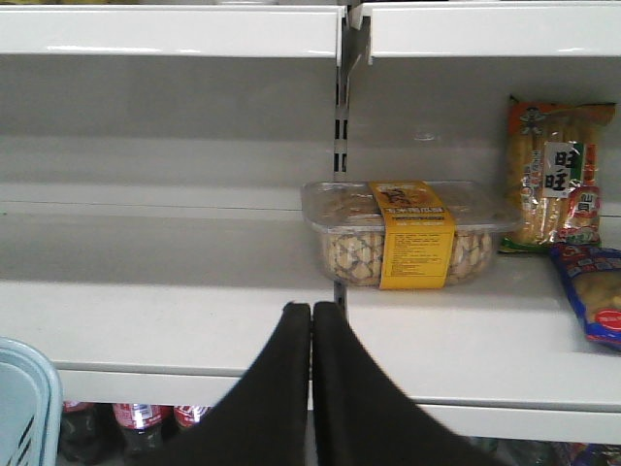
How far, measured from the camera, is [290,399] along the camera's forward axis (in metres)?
0.075

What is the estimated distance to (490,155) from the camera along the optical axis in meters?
0.678

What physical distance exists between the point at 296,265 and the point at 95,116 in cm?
37.0

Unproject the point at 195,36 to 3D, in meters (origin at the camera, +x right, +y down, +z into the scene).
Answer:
(-0.074, -0.118, 0.310)

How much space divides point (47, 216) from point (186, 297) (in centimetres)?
36.4

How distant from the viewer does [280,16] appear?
1.002ft

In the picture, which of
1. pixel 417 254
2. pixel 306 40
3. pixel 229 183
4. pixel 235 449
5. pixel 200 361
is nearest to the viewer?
pixel 235 449

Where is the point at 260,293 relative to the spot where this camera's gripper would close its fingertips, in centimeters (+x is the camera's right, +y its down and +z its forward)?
(-5.8, 5.4, 42.7)

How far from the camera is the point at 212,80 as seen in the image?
2.185 feet

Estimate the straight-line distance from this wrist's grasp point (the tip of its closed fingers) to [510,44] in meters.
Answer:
0.237

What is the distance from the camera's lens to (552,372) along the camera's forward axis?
1.381 ft

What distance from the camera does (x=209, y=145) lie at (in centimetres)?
70.4

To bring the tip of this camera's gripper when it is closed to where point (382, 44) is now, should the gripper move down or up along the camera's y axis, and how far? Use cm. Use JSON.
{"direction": "up", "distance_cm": 13.4}

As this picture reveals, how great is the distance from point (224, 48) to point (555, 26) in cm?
19.8

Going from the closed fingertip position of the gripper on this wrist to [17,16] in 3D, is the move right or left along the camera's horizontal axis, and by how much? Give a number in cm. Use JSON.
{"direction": "left", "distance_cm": 19.1}

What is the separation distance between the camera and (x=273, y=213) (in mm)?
738

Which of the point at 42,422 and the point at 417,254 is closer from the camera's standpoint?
the point at 42,422

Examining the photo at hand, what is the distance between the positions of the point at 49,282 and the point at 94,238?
0.412 feet

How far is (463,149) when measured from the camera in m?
0.678

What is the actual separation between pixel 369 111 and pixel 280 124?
0.126 metres

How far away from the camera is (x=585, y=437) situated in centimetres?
38.5

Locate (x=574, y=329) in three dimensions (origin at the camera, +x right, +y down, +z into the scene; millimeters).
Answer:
(262, 108, 481)

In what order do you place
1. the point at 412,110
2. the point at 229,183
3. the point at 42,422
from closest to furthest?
the point at 42,422 → the point at 412,110 → the point at 229,183

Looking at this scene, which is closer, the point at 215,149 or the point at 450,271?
the point at 450,271

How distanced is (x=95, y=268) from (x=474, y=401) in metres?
0.463

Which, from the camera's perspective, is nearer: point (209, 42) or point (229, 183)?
point (209, 42)

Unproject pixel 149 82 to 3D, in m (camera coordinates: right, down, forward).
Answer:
(-0.225, -0.193, 0.673)
